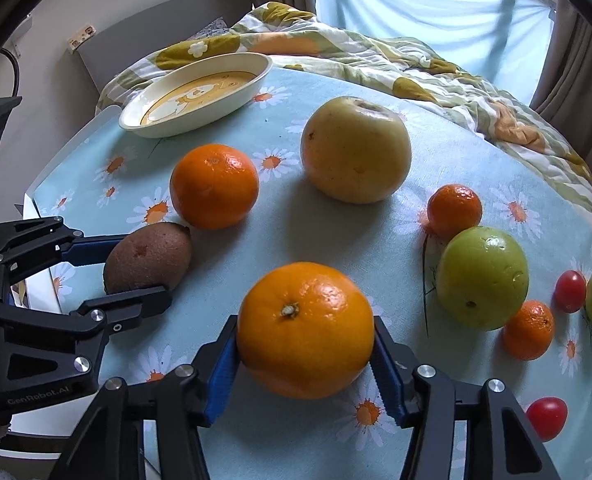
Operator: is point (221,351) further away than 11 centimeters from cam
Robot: no
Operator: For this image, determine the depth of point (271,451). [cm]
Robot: 9.3 centimeters
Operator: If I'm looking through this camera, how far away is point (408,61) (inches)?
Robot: 28.6 inches
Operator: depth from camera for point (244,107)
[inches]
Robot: 9.9 inches
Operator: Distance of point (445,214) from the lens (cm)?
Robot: 13.0 centimeters
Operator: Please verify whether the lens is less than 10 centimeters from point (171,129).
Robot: no
